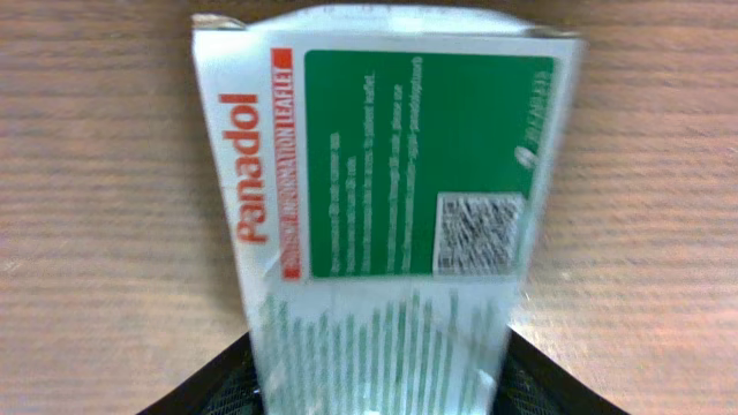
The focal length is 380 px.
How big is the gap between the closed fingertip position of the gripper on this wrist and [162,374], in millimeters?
65

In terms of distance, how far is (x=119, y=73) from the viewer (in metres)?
0.080

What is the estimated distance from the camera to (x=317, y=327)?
0.217 ft

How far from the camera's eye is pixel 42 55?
0.260 feet

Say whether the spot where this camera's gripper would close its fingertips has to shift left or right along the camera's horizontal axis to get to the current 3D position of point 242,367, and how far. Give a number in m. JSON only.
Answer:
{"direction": "left", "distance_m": 0.024}

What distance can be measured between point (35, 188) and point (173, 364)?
0.059 metres

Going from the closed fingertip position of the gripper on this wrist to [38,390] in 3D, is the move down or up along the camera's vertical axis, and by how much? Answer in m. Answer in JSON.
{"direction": "down", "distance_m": 0.022}

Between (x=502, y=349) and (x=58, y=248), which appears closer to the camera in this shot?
(x=502, y=349)

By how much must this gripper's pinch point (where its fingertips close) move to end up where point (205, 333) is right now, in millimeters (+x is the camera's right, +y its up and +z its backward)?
(-46, -2, -10)

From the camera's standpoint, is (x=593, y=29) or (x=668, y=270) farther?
(x=668, y=270)

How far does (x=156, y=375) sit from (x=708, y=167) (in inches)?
6.23

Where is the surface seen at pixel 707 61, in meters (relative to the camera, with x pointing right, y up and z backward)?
(0.073, 0.032, -0.080)

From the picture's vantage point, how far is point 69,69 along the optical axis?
0.263 ft

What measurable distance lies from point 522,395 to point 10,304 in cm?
13.1

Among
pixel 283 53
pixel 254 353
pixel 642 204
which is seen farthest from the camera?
pixel 642 204

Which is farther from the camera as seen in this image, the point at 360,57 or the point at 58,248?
the point at 58,248

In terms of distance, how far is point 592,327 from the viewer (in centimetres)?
10.6

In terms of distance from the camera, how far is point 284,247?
6.0 centimetres

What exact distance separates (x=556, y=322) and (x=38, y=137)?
139 mm

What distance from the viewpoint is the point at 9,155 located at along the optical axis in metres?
0.087

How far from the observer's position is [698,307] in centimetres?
10.3

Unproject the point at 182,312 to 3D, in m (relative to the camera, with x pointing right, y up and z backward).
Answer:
(-0.052, -0.029, -0.103)

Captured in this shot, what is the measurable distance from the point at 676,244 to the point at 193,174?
12.3cm

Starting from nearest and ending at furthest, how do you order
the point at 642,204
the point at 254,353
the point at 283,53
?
the point at 283,53 < the point at 254,353 < the point at 642,204

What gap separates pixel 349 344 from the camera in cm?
6.8

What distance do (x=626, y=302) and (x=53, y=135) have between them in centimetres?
15.1

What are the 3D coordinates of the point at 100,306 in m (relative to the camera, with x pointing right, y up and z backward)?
(-0.075, -0.027, -0.102)
